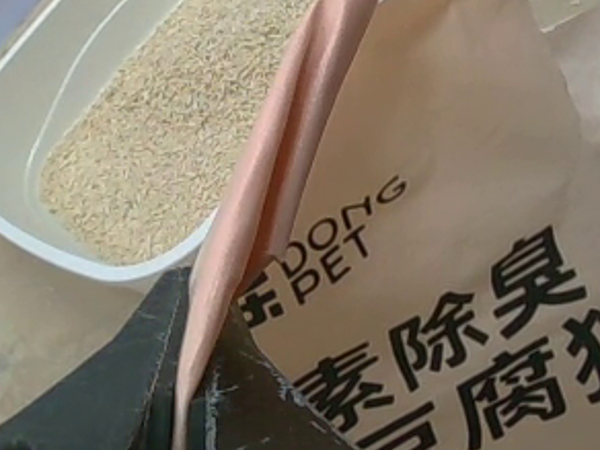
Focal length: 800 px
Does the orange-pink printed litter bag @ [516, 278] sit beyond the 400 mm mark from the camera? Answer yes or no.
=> No
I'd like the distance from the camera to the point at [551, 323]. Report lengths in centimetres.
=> Around 19.5 cm
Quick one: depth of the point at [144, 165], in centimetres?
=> Around 54.5 cm
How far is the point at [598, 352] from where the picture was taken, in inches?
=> Around 8.0 in
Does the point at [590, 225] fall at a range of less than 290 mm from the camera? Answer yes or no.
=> Yes
